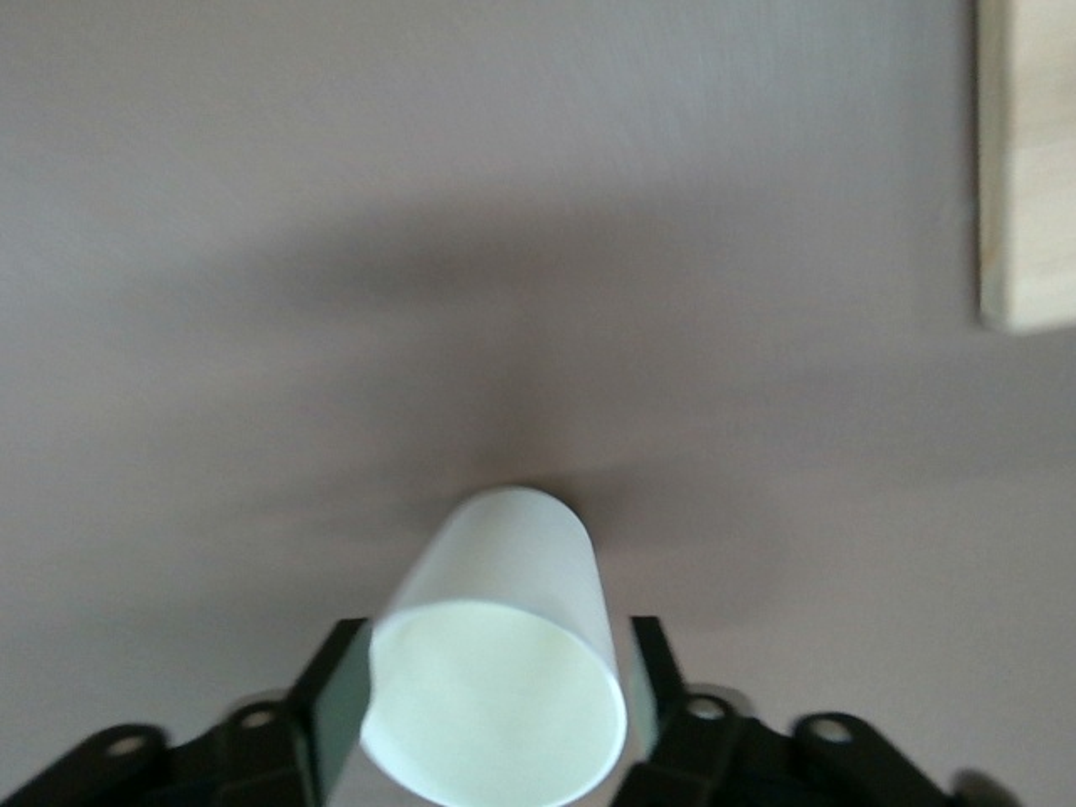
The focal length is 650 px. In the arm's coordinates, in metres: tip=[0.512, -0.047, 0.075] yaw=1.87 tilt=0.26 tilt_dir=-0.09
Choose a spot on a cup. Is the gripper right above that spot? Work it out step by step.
Cup: pixel (498, 710)
Going straight down, the gripper lands at: (514, 574)
Gap right in the image ~ -0.005 m
Gap up in the image ~ -0.038 m
Image right, in the arm's axes = (cos(yaw), sin(yaw)) = (cos(1.87), sin(1.87)) = (-0.295, 0.956)
Image up, in the arm's axes = (-sin(yaw), cos(yaw)) = (-0.956, -0.295)
Move = gap right * image right + gap up * image up = -0.005 * (-0.295, 0.956) + (-0.038) * (-0.956, -0.295) = (0.038, 0.006) m
New position = tip + move = (0.512, -0.047) + (0.038, 0.006) = (0.550, -0.041) m
Length of the move = sqrt(0.038**2 + 0.006**2) = 0.038 m
Lined up (within 0.02 m)? 0.038 >= 0.02, so no
